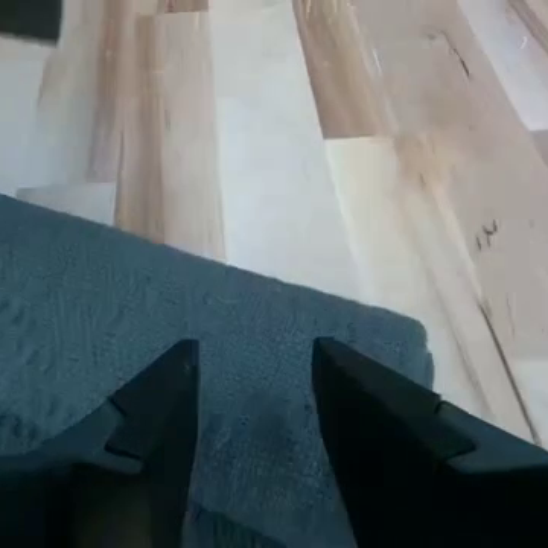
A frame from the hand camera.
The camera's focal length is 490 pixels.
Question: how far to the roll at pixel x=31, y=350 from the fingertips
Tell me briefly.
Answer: Distance is 3 inches.

